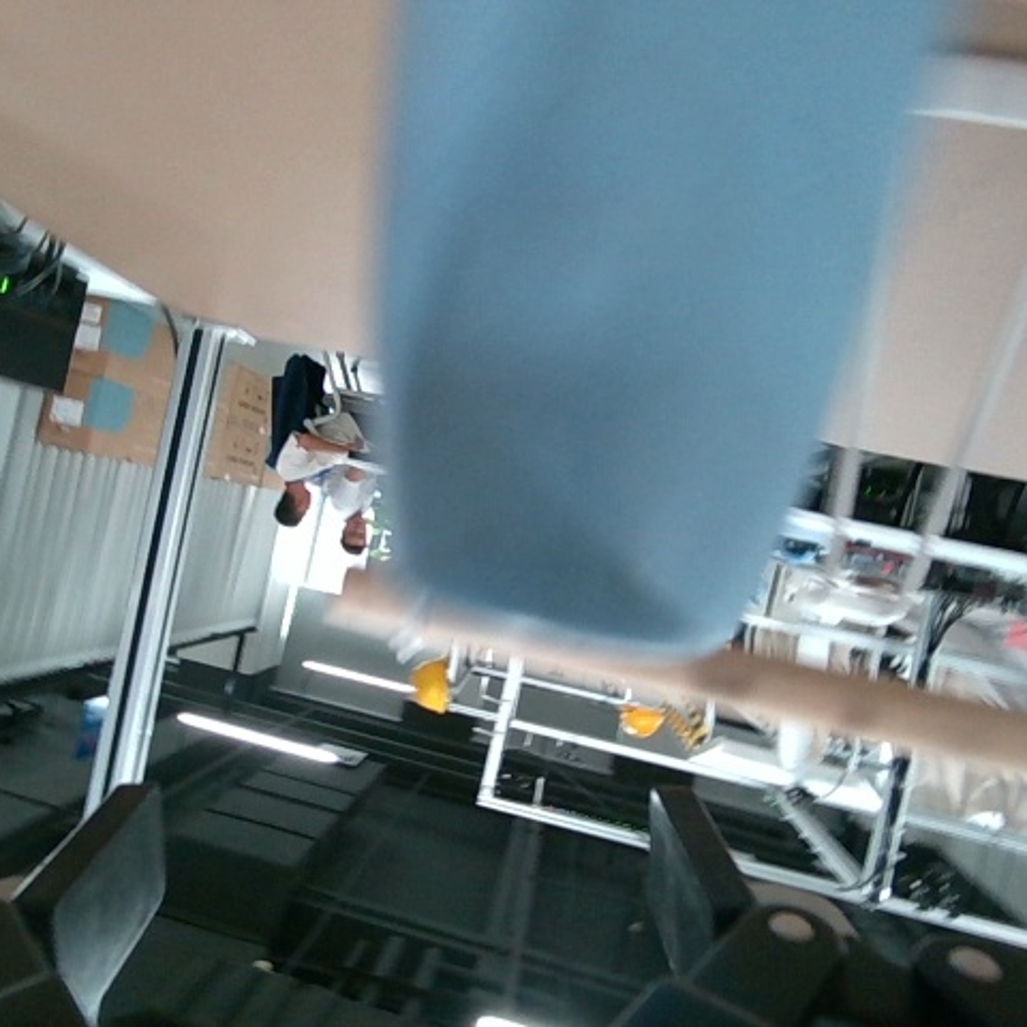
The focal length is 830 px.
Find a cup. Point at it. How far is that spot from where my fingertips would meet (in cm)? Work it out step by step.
Where the fingertips would meet: at (406, 836), depth ≈ 16.4 cm
Cup: at (625, 322), depth ≈ 13.1 cm
Forward = object depth − fingertip depth = 13.1 − 16.4 = -3.3 cm
Right of the fingertips ≈ 3.7 cm
Down from the fingertips ≈ -9.4 cm
Total distance = √(forward² + right² + down²) = √((-3.3)² + 3.7² + (-9.4)²) = 10.6 cm
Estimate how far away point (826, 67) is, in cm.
12.6
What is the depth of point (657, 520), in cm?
13.6
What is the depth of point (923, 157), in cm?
27.7
